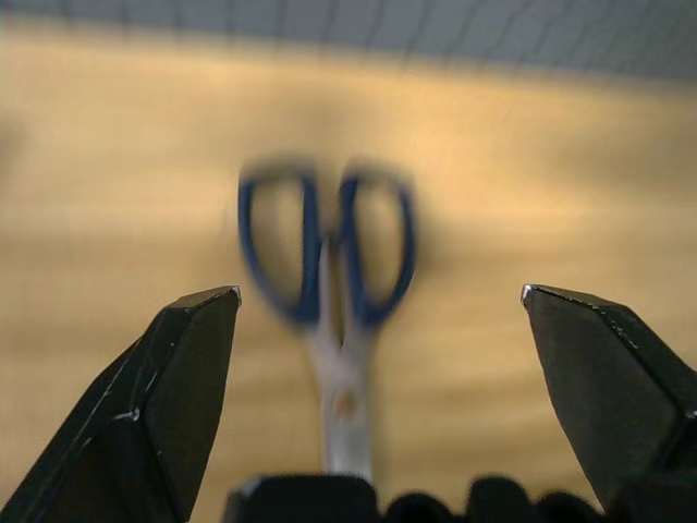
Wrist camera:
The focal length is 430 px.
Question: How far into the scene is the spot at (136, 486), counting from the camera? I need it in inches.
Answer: 2.5 inches.

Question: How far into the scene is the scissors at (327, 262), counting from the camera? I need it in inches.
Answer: 7.5 inches.

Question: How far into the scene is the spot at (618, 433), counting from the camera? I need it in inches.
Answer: 2.8 inches.

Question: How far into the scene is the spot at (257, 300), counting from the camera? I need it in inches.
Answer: 7.1 inches.

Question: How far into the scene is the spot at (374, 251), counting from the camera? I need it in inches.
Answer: 7.8 inches.

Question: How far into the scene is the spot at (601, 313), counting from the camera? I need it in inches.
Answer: 3.1 inches.

